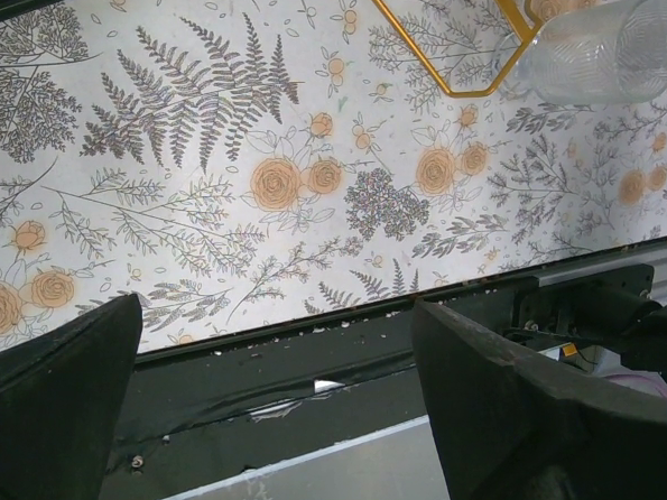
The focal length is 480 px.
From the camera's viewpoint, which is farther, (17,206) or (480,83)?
(480,83)

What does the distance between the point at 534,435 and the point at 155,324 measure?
1.030 ft

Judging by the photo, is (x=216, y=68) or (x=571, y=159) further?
(x=571, y=159)

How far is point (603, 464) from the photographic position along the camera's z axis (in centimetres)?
6.5

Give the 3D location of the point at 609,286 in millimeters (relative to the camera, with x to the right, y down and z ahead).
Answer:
(287, 38, 536)

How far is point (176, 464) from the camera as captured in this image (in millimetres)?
379

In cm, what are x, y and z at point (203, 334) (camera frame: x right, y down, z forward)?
(-10.2, 6.6, 36.7)

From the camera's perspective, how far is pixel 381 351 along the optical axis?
0.448 m

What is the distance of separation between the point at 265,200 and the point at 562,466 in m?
0.309

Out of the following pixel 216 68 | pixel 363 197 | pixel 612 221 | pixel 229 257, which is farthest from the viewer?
pixel 612 221

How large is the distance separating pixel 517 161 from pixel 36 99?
400 millimetres

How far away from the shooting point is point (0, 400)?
0.234 feet

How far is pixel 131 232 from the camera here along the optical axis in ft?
1.062

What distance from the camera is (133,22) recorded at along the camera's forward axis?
0.964 feet

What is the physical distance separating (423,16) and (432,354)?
0.332 m

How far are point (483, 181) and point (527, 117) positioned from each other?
2.80 inches

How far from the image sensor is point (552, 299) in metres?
0.522

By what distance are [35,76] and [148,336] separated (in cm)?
19.1

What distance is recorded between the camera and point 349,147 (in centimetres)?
38.4

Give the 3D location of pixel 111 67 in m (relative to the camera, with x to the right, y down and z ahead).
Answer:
(-0.142, -0.116, 0.294)

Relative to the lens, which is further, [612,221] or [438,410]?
[612,221]

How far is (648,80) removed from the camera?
0.325 m

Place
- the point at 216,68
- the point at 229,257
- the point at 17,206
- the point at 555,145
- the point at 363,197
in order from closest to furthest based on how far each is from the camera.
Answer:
the point at 17,206, the point at 216,68, the point at 229,257, the point at 363,197, the point at 555,145
